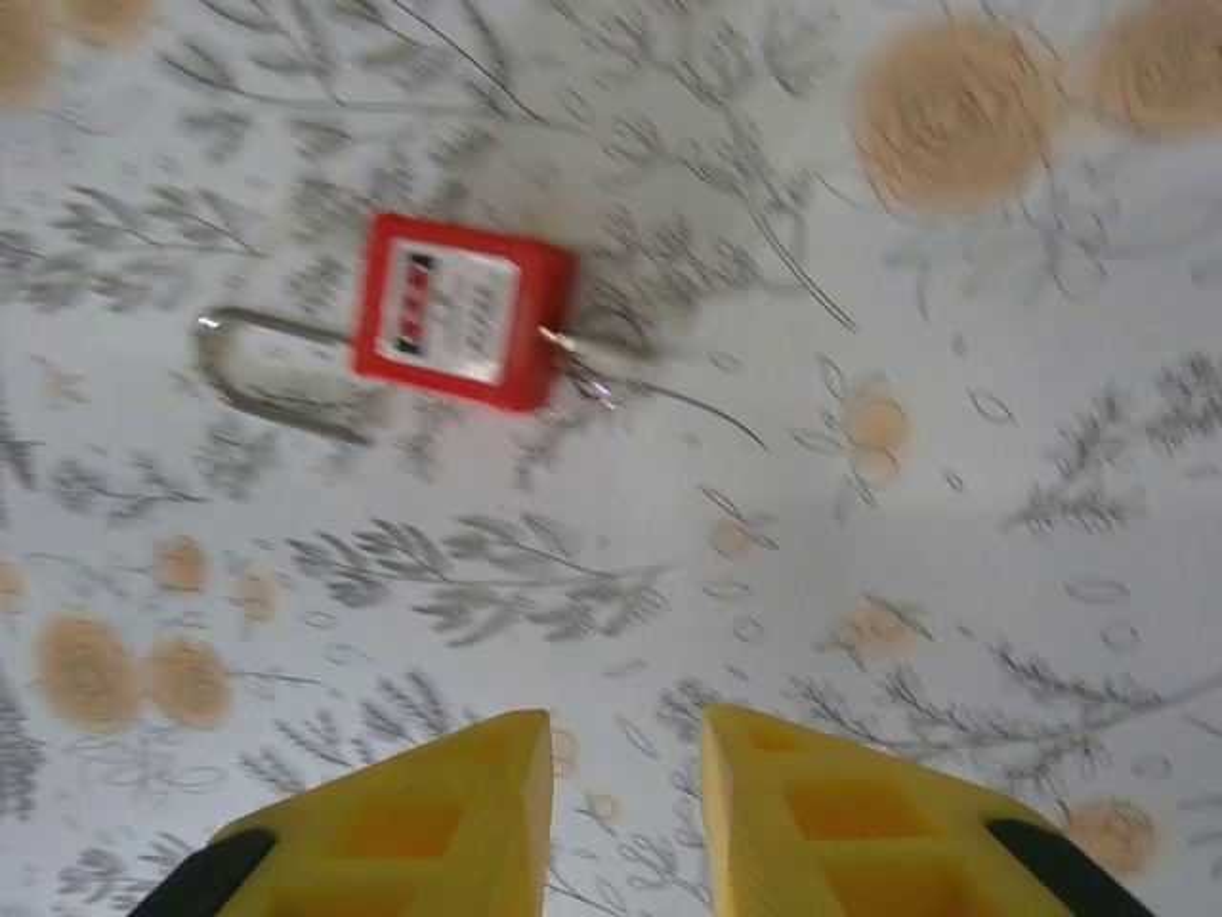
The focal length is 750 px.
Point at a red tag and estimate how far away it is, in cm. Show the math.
Location: (459, 310)
Edge pixels: (357, 292), (557, 332)
Size in the image = √((557 − 357)² + (332 − 292)²) = 204 px
Actual size ≈ 4.8 cm
Depth = focal length × actual size ÷ size in the image = 750 × 4.8 ÷ 204 = 17.6 cm
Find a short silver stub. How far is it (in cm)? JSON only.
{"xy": [558, 339], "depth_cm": 17.3}
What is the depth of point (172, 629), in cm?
22.8
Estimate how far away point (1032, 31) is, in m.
0.148
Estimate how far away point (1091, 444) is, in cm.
15.6
